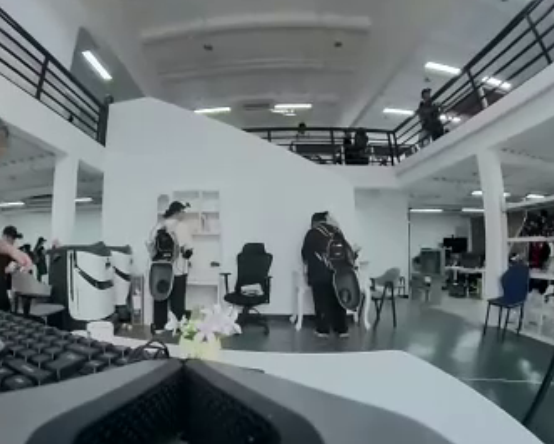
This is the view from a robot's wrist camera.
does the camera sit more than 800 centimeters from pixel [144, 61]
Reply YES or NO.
NO

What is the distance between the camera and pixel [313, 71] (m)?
It's about 5.815 meters away.

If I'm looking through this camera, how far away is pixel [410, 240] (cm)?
I'd say 563.8 centimeters.

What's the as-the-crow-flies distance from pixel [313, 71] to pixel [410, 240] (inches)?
Just about 170.8 inches.

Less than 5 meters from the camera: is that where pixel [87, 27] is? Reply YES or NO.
YES

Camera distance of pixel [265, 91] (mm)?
6406 millimeters from the camera.

